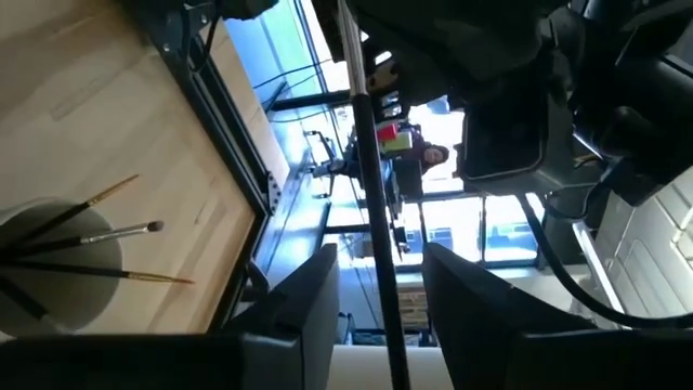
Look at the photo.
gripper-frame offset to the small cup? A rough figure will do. Left 8 inches, then down 3 inches, then forward 4 inches.
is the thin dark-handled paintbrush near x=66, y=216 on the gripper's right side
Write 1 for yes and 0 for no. 0
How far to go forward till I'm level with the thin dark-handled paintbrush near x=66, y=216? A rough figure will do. Around 4 inches.
